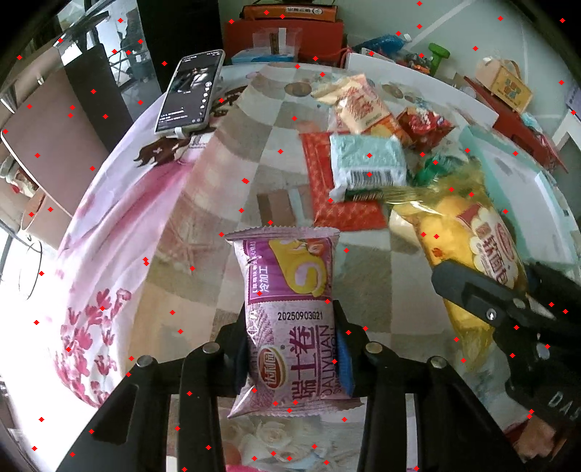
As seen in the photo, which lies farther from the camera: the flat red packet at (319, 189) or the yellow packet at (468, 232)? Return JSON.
{"value": "flat red packet"}
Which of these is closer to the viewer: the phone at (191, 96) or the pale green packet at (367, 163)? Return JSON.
{"value": "pale green packet"}
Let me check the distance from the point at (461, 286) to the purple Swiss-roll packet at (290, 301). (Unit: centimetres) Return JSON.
{"value_cm": 7.8}
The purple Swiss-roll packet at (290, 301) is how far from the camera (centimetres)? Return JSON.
{"value_cm": 9.2}
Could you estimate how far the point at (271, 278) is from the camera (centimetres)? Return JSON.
{"value_cm": 9.6}
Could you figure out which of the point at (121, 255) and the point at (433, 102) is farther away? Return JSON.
{"value": "point at (433, 102)"}
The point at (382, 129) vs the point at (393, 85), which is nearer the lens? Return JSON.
{"value": "point at (382, 129)"}
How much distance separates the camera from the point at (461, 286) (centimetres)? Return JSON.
{"value_cm": 7.7}
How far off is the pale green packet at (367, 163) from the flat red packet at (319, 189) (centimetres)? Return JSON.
{"value_cm": 4.5}
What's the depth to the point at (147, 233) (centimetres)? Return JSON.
{"value_cm": 16.7}
